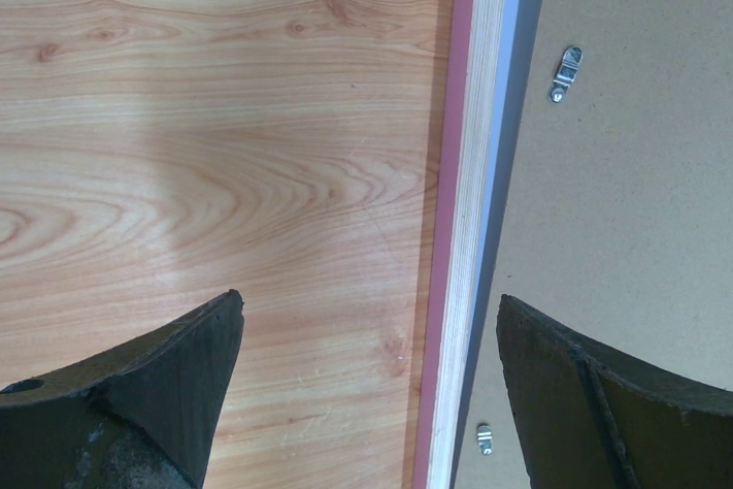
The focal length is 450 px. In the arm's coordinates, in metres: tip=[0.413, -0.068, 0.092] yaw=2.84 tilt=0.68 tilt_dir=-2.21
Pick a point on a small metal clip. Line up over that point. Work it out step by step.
Small metal clip: at (565, 74)
Going straight down, the gripper lands at: (326, 246)
Gap right in the picture ≈ 0.126 m
Gap up in the picture ≈ 0.087 m
Picture right, in the arm's axes = (cos(yaw), sin(yaw)) = (cos(2.84), sin(2.84)) = (-0.955, 0.297)
Picture up, in the arm's axes = (-sin(yaw), cos(yaw)) = (-0.297, -0.955)
Move = gap right * picture right + gap up * picture up = 0.126 * (-0.955, 0.297) + 0.087 * (-0.297, -0.955) = (-0.146, -0.046) m
New position = tip + move = (0.413, -0.068) + (-0.146, -0.046) = (0.267, -0.114) m
Distance to move = sqrt((-0.146)^2 + (-0.046)^2) = 0.153 m
Lined up before the move (within 0.02 m)? 0.153 >= 0.02, so no
